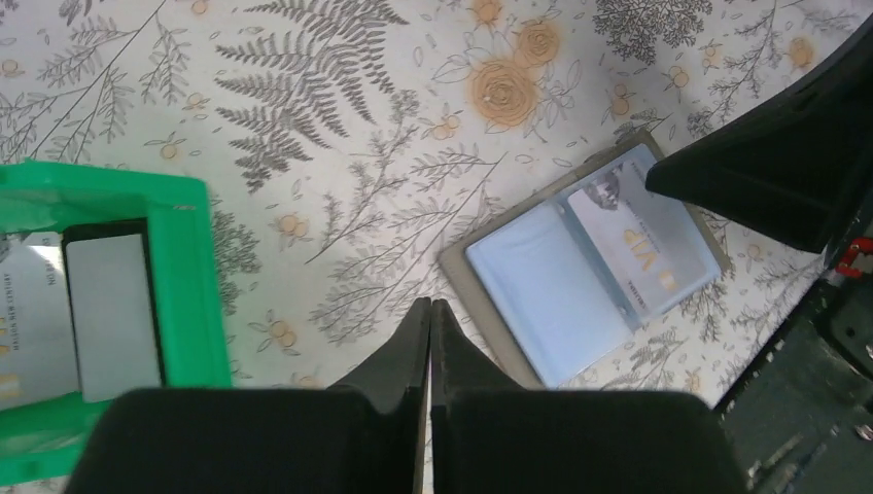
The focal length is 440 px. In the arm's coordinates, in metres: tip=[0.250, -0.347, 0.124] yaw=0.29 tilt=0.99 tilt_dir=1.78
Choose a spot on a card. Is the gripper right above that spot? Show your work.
Card: at (37, 349)
Going straight down, the gripper lands at: (411, 304)
Error right in the image ≈ -0.190 m
Error up in the image ≈ -0.022 m
Image right, in the arm's axes = (cos(yaw), sin(yaw)) = (cos(0.29), sin(0.29)) = (0.958, 0.286)
Image up, in the arm's axes = (-sin(yaw), cos(yaw)) = (-0.286, 0.958)
Move = error right × image right + error up × image up = -0.190 × (0.958, 0.286) + (-0.022) × (-0.286, 0.958) = (-0.176, -0.075) m
New position = tip + move = (0.250, -0.347) + (-0.176, -0.075) = (0.074, -0.422) m
Length of the move = √((-0.176)² + (-0.075)²) = 0.191 m
Lined up (within 0.02 m)? 0.191 ≥ 0.02, so no
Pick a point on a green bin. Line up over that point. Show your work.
Green bin: at (59, 196)
Going straight down, the gripper lands at: (411, 304)
Error right in the image ≈ -0.157 m
Error up in the image ≈ 0.047 m
Image right, in the arm's axes = (cos(yaw), sin(yaw)) = (cos(0.29), sin(0.29)) = (0.958, 0.286)
Image up, in the arm's axes = (-sin(yaw), cos(yaw)) = (-0.286, 0.958)
Move = error right × image right + error up × image up = -0.157 × (0.958, 0.286) + 0.047 × (-0.286, 0.958) = (-0.164, 0.000) m
New position = tip + move = (0.250, -0.347) + (-0.164, 0.000) = (0.086, -0.347) m
Length of the move = √((-0.164)² + 0.000²) = 0.164 m
Lined up before moving (within 0.02 m)? 0.164 ≥ 0.02, so no
